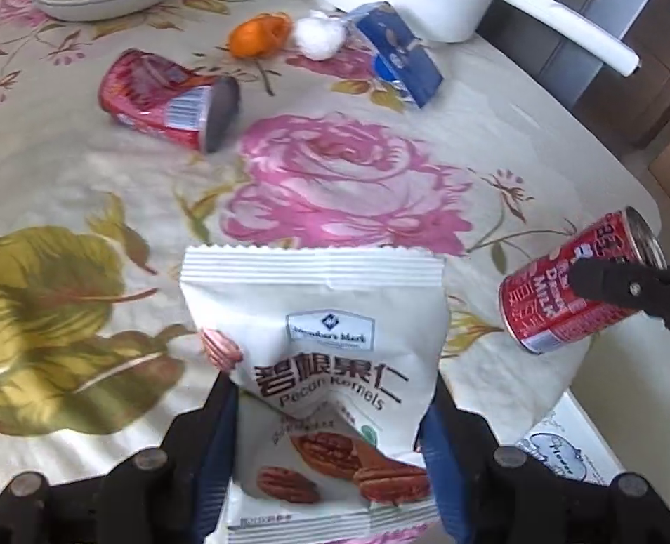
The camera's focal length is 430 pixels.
The camera sees the point at 185,116 at a depth of twenty-two centimetres.
The vector from the point at 490,188 to the point at 227,292 has a length of twenty-six centimetres.
The depth of the point at 60,184 exceeds that of the point at 55,372 by five centimetres.
The point at 227,292 is at a depth of nine centimetres.
The segment joining the point at 185,116 and the point at 97,406 has a length of sixteen centimetres.
From the camera's viewpoint, the farther of the point at 490,188 and the point at 97,406 is the point at 490,188.
The range from the camera to the point at 144,382 is eighteen centimetres.
